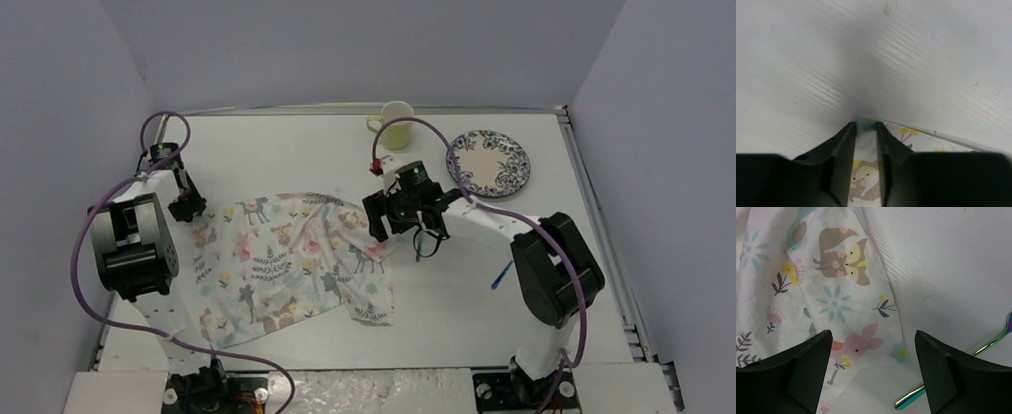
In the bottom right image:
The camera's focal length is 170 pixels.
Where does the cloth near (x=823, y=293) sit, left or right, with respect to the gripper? left
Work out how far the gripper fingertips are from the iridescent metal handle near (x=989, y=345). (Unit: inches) 5.1
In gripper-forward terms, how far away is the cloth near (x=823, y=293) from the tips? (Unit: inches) 2.5
